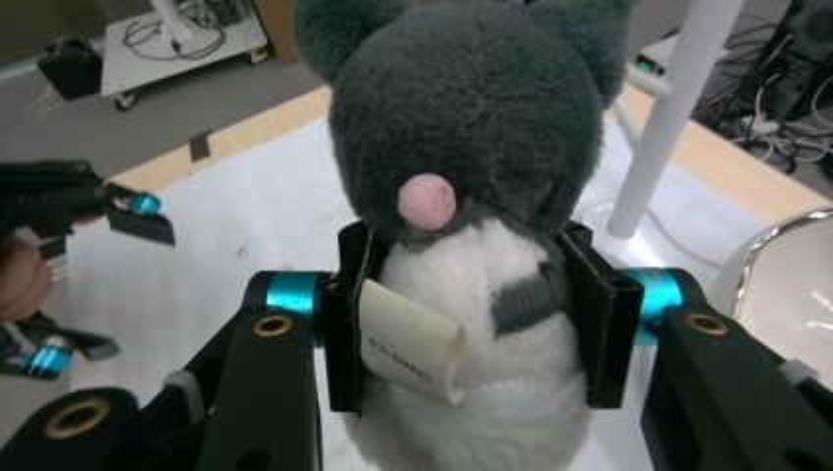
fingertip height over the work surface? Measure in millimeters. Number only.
185
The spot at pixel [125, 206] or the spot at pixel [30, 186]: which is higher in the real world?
spot at pixel [30, 186]
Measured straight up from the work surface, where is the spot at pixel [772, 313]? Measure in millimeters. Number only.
32
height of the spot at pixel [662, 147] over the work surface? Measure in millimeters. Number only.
97
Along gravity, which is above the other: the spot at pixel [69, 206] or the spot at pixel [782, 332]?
spot at pixel [69, 206]
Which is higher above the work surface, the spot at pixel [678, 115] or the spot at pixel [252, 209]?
spot at pixel [678, 115]
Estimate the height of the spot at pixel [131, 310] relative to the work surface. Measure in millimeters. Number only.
0
